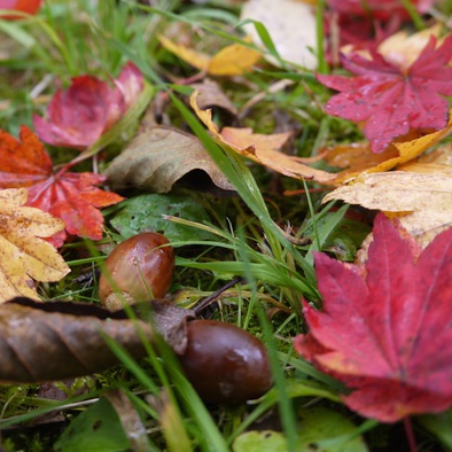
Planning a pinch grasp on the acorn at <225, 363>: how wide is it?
0.7in.

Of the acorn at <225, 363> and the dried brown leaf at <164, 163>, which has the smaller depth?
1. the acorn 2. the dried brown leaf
1. the acorn

